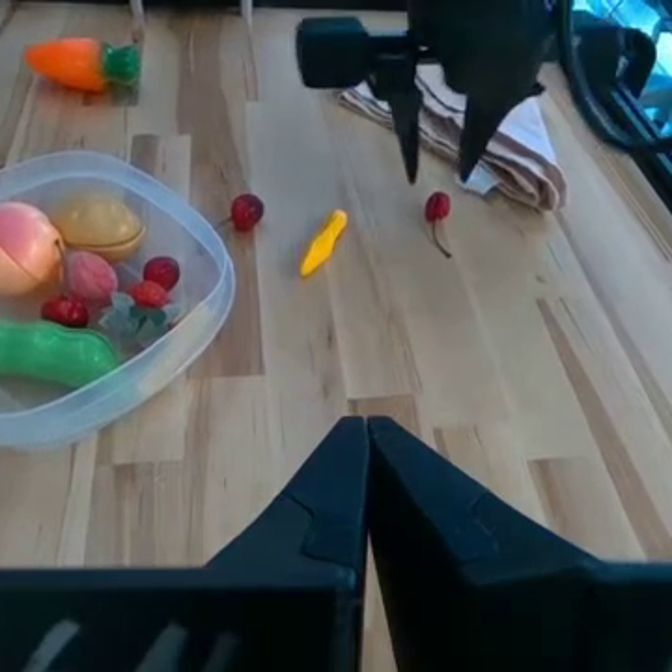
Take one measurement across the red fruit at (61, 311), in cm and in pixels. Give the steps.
Physical size ≈ 2.5 cm
Edges: (42, 311), (88, 311)
Apparent size = 88 − 42 = 46 px
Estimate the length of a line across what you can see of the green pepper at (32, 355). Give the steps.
Physical size ≈ 2.9 cm
Edges: (30, 378), (36, 321)
Apparent size = √((36 − 30)² + (378 − 321)²) = 57 px
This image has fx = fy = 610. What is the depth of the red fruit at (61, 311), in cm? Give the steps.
Depth = focal length × physical size ÷ apparent size = 610 × 2.5 ÷ 46 = 33.2 cm
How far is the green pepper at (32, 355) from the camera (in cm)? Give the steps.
Depth = focal length × physical size ÷ apparent size = 610 × 2.9 ÷ 57 = 31.0 cm
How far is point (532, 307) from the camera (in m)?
0.38
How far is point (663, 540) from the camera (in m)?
0.30
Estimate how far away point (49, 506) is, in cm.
28.3
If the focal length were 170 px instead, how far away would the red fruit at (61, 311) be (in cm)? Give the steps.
Depth = focal length × physical size ÷ apparent size = 170 × 2.5 ÷ 46 = 9.2 cm
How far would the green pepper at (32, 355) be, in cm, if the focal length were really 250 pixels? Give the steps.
Depth = focal length × physical size ÷ apparent size = 250 × 2.9 ÷ 57 = 12.7 cm
